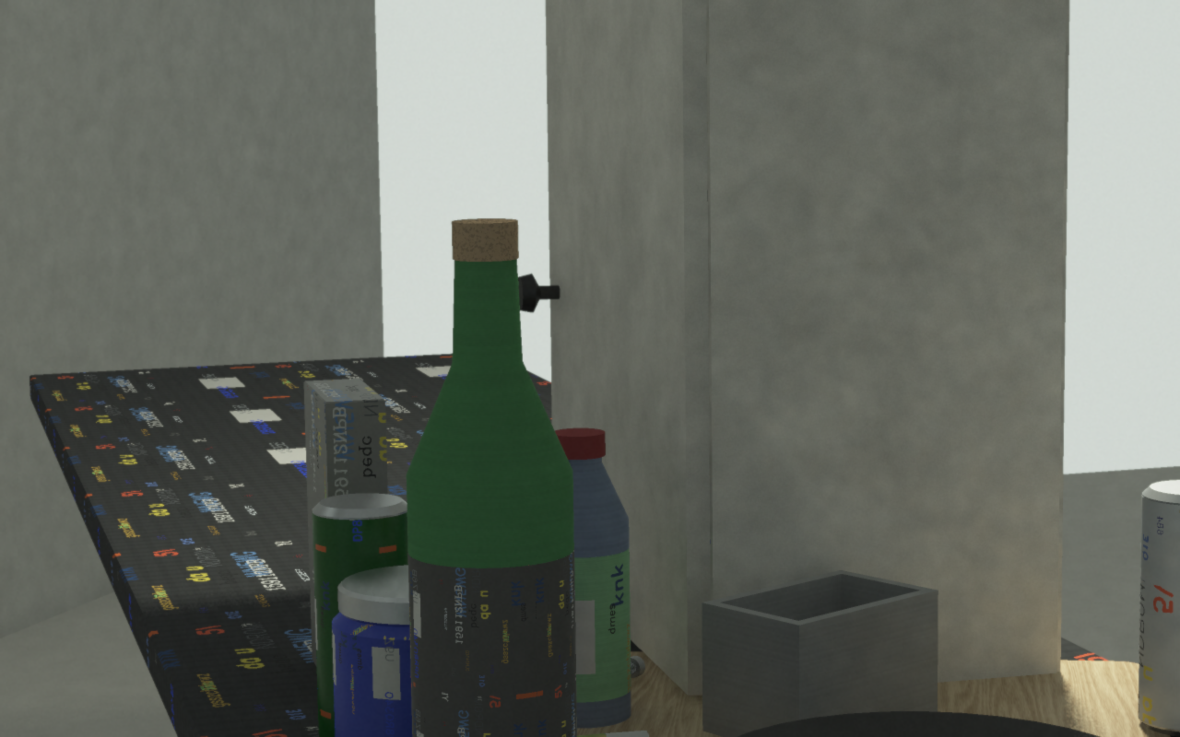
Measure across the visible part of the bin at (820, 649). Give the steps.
Actual size ≈ 13.4 cm
Edges: (702, 664), (937, 635)
Size in the image = √((937 − 702)² + (664 − 635)²) = 237 px
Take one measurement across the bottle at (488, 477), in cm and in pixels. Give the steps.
Actual size ≈ 7.5 cm
Edges: (407, 479), (573, 476)
Size in the image = √((573 − 407)² + (479 − 476)²) = 166 px
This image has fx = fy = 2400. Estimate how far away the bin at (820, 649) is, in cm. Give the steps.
Distance = focal length × actual size / size in the image = 2400 × 13.4 / 237 = 135.7 cm
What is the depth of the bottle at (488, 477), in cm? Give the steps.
Distance = focal length × actual size / size in the image = 2400 × 7.5 / 166 = 108.4 cm
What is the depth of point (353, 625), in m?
1.212
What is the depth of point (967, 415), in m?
1.407
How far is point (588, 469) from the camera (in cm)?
133.5
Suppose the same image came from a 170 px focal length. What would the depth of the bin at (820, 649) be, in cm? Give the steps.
Distance = focal length × actual size / size in the image = 170 × 13.4 / 237 = 9.6 cm
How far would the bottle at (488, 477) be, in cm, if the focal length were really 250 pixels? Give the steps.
Distance = focal length × actual size / size in the image = 250 × 7.5 / 166 = 11.3 cm
